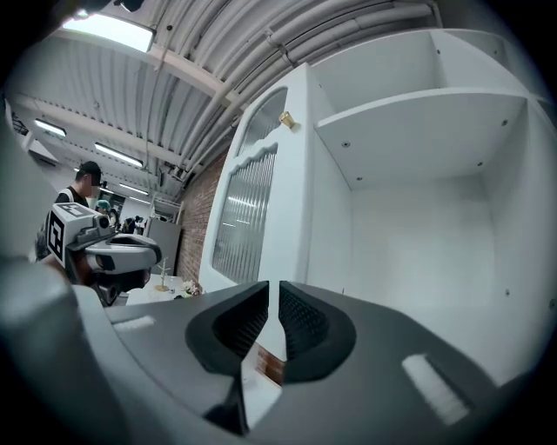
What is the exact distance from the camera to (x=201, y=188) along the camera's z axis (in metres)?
1.858

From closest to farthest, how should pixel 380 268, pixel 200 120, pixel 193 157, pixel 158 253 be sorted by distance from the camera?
pixel 158 253 < pixel 380 268 < pixel 200 120 < pixel 193 157

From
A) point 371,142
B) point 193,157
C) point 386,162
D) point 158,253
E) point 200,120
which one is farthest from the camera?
point 193,157

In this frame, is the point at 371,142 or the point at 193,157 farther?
the point at 193,157

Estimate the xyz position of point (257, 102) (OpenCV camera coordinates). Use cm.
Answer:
(-6.6, -41.5, 37.3)

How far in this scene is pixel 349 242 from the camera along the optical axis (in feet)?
0.938

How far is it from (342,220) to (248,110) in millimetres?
497

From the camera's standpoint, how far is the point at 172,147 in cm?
210.1

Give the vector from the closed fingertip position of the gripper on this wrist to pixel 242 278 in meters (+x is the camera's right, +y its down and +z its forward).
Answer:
(-0.049, 0.046, 0.100)

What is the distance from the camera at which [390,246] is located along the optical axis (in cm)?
24.6

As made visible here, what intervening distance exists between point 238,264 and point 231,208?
0.435 ft

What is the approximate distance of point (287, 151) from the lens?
0.182m

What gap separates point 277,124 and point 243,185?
0.150m

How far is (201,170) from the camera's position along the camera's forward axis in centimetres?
228.3

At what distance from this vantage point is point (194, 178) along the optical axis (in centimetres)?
261.9

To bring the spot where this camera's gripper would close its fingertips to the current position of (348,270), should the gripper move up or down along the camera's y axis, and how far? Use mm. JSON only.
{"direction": "down", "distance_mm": 70}

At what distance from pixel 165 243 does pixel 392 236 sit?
2591mm

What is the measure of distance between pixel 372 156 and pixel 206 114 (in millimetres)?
1485

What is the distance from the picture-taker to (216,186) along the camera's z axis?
136.7 centimetres

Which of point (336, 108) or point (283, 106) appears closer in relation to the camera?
point (283, 106)

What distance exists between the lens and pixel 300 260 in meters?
0.132

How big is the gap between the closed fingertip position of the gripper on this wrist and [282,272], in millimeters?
35

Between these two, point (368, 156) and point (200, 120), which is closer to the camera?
point (368, 156)

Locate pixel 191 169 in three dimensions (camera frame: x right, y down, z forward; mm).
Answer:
(-1552, -929, 2094)

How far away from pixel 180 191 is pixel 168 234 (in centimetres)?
241.1

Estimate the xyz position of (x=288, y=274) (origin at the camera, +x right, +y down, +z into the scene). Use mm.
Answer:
(13, 57, 132)

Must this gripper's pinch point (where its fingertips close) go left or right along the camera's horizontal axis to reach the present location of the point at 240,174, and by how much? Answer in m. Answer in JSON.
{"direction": "left", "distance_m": 0.076}
